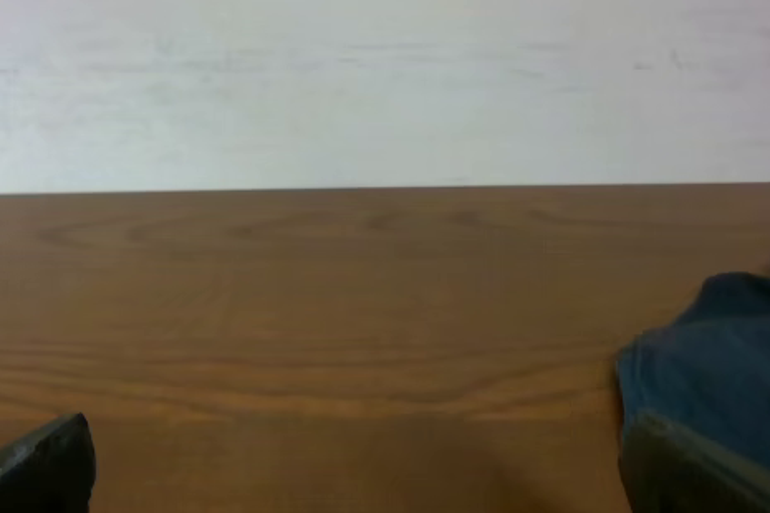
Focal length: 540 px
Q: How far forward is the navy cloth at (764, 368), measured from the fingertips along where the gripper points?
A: That'd be 0.178 m.
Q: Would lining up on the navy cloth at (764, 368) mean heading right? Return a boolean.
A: True
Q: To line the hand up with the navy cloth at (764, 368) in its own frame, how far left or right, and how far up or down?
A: Move the gripper 0.232 m right and 0.110 m down.
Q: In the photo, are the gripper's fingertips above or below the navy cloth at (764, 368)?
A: In the photo, the gripper's fingertips are below the navy cloth at (764, 368).
